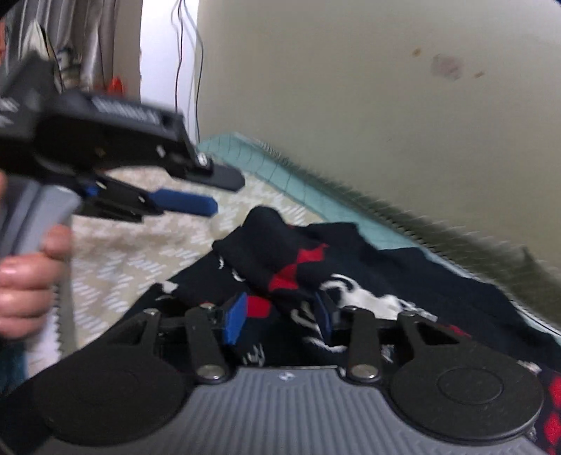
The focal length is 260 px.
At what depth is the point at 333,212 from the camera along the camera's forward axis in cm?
31.8

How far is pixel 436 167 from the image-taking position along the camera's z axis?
0.888ft

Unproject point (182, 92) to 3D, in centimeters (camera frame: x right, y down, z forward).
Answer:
(-26.5, -36.0, 55.0)

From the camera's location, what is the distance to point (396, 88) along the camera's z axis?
26.5 centimetres

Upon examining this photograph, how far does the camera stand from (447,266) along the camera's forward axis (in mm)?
258

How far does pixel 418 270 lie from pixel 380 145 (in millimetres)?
173

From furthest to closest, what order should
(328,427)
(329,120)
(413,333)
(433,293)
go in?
1. (329,120)
2. (433,293)
3. (413,333)
4. (328,427)

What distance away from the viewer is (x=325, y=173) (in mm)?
390

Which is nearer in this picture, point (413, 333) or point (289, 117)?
point (413, 333)

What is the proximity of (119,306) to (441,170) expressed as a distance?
360 millimetres

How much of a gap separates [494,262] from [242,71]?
519mm

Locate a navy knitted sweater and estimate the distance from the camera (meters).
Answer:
(386,266), 0.235 meters

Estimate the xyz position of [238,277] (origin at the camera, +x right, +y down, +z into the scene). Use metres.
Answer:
(-0.040, 0.033, 0.205)

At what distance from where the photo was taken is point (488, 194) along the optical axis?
232 millimetres

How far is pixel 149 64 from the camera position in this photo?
1.496 ft

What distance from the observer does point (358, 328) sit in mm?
81

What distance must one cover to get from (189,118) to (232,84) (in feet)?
0.622

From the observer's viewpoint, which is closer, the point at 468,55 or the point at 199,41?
the point at 468,55
